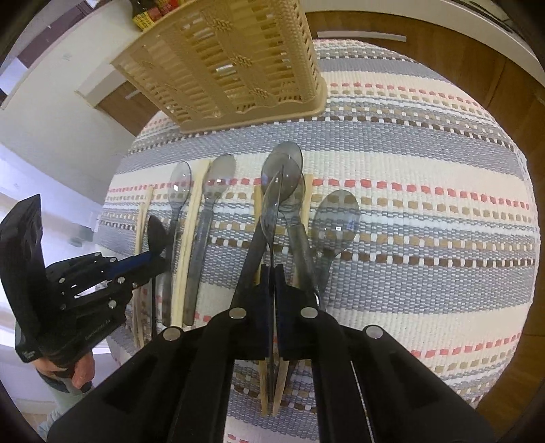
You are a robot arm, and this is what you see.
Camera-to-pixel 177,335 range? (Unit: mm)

63 mm

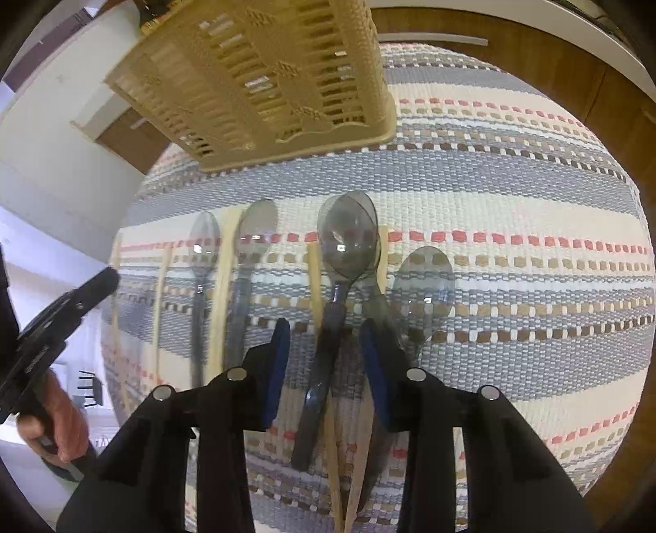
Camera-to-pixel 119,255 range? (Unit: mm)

241 mm

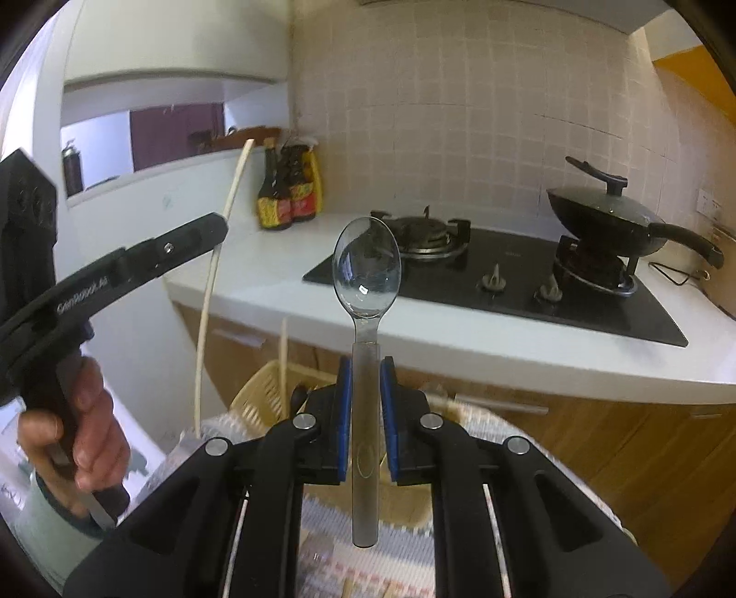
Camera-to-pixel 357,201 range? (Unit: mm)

904 mm

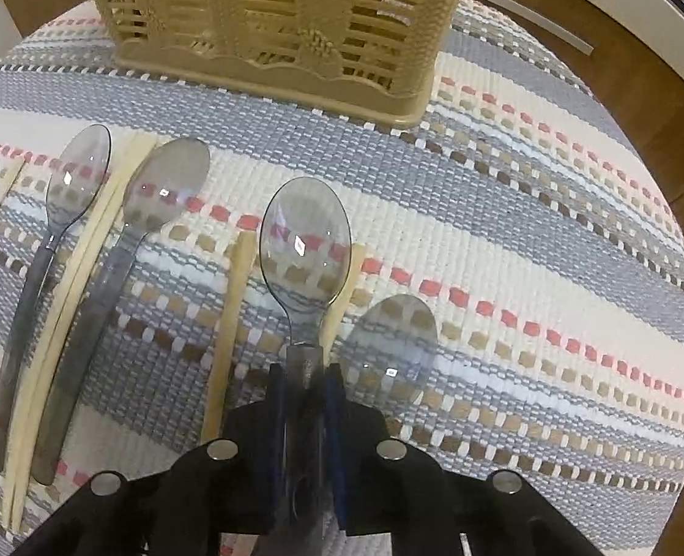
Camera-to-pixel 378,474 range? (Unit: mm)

73 mm

